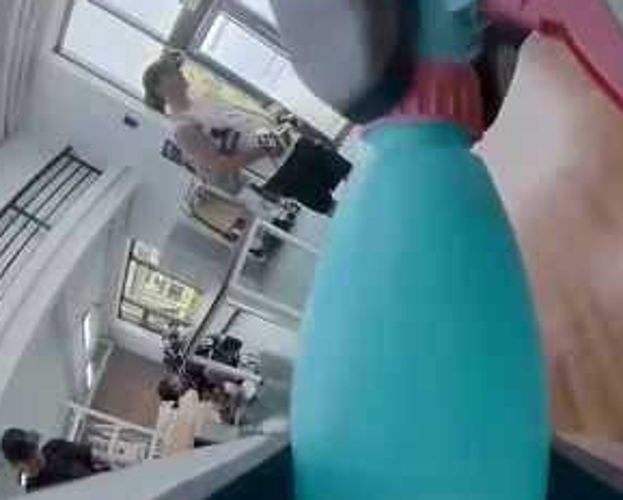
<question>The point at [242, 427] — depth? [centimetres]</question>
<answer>294.2 cm</answer>
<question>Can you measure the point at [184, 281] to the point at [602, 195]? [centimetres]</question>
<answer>586.7 cm</answer>
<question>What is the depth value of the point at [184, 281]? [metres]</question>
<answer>5.549 m</answer>
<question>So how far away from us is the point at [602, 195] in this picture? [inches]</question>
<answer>8.1 in</answer>
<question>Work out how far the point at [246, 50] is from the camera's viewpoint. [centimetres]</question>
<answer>380.8 cm</answer>
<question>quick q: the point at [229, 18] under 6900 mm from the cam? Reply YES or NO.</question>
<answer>YES</answer>
